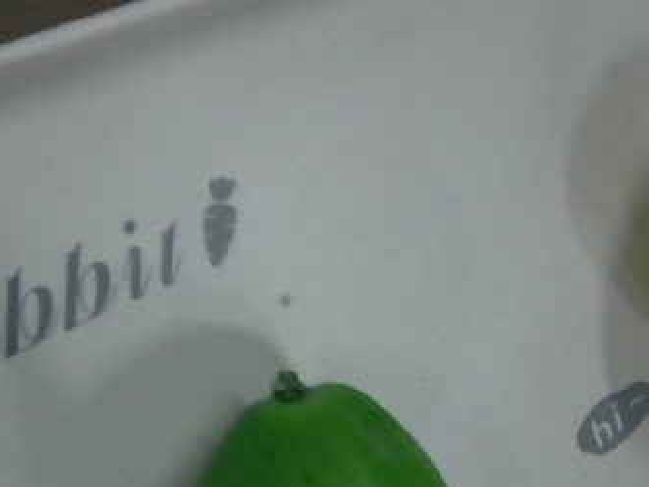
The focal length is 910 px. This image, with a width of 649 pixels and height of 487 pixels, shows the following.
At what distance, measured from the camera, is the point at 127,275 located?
0.168 m

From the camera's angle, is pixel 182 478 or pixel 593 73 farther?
pixel 593 73

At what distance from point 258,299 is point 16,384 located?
0.165 ft

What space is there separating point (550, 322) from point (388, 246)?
5.5 centimetres

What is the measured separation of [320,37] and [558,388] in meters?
0.113

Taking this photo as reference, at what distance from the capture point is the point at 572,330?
0.766 feet

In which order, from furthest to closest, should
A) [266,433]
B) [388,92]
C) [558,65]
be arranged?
[558,65] → [388,92] → [266,433]

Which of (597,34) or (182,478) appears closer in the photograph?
(182,478)

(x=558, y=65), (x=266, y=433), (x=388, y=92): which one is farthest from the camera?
(x=558, y=65)

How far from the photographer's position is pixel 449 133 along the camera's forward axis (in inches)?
7.88

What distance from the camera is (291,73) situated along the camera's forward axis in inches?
6.96

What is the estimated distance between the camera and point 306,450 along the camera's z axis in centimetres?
16.2

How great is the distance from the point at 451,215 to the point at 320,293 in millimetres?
36

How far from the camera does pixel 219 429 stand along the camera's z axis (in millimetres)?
186

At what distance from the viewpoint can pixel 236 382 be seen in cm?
18.6

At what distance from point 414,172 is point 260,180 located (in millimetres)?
37

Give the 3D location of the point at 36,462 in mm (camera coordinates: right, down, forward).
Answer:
(-54, 41, 167)

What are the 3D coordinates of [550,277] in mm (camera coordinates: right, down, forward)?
(54, 8, 225)

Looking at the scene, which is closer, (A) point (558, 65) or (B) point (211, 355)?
(B) point (211, 355)

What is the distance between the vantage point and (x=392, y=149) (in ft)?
0.634

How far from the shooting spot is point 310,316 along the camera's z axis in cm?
19.2

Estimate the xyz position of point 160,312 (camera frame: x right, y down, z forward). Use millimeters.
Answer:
(-32, 13, 173)

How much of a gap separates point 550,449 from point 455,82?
0.330 feet
